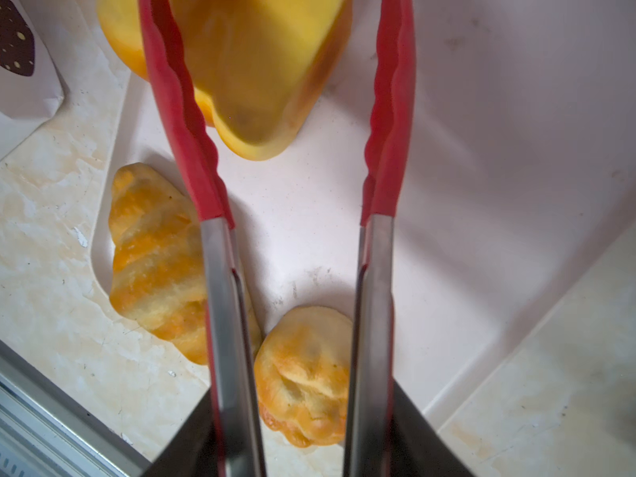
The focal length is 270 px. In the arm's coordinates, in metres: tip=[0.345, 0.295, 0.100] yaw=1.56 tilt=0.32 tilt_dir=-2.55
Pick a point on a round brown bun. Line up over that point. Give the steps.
Round brown bun: at (303, 355)
Where the gripper would land: (325, 289)
Error right in the image: about -0.008 m
Error up in the image: about -0.020 m
Image right, in the arm's axes = (cos(yaw), sin(yaw)) = (cos(1.56), sin(1.56)) = (0.011, 1.000)
Image up, in the arm's axes = (-sin(yaw), cos(yaw)) = (-1.000, 0.011)
Move = error right * image right + error up * image up = -0.008 * (0.011, 1.000) + (-0.020) * (-1.000, 0.011) = (0.020, -0.008) m
Target = tip + move = (0.345, 0.295) + (0.020, -0.008) = (0.365, 0.287) m
Distance to move = sqrt(0.020^2 + (-0.008)^2) = 0.022 m
Lined up before moving (within 0.02 m)? 0.022 >= 0.02, so no
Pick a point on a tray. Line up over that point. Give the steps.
Tray: at (545, 136)
Where the gripper would land: (325, 289)
Error right in the image: about 0.110 m
Error up in the image: about 0.089 m
Image right, in the arm's axes = (cos(yaw), sin(yaw)) = (cos(1.56), sin(1.56)) = (0.011, 1.000)
Image up, in the arm's axes = (-sin(yaw), cos(yaw)) = (-1.000, 0.011)
Move = error right * image right + error up * image up = 0.110 * (0.011, 1.000) + 0.089 * (-1.000, 0.011) = (-0.088, 0.111) m
Target = tip + move = (0.345, 0.295) + (-0.088, 0.111) = (0.257, 0.406) m
Distance to move = sqrt((-0.088)^2 + 0.111^2) = 0.142 m
Lined up before moving (within 0.02 m)? 0.142 >= 0.02, so no
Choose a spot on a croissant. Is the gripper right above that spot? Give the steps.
Croissant: at (158, 293)
Where the gripper would land: (325, 289)
Error right in the image: about -0.087 m
Error up in the image: about 0.009 m
Image right, in the arm's axes = (cos(yaw), sin(yaw)) = (cos(1.56), sin(1.56)) = (0.011, 1.000)
Image up, in the arm's axes = (-sin(yaw), cos(yaw)) = (-1.000, 0.011)
Move = error right * image right + error up * image up = -0.087 * (0.011, 1.000) + 0.009 * (-1.000, 0.011) = (-0.010, -0.087) m
Target = tip + move = (0.345, 0.295) + (-0.010, -0.087) = (0.335, 0.208) m
Distance to move = sqrt((-0.010)^2 + (-0.087)^2) = 0.088 m
Lined up (within 0.02 m)? 0.088 >= 0.02, so no
